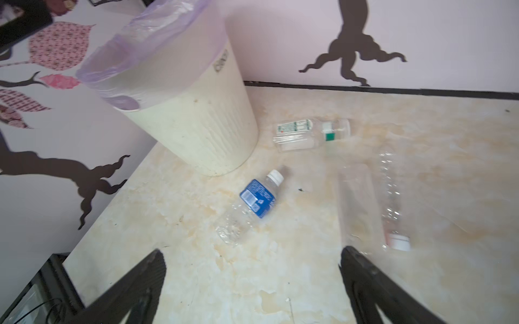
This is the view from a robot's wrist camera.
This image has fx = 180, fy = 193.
[request] How far to the left or right of where the gripper is pointing is the blue-label bottle? [centimeters]
[reply] right 1.3 cm
[request] Find the left/right offset of the cream ribbed bin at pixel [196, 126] relative to the tips of the gripper. [centimeters]
[reply] left 9.7 cm
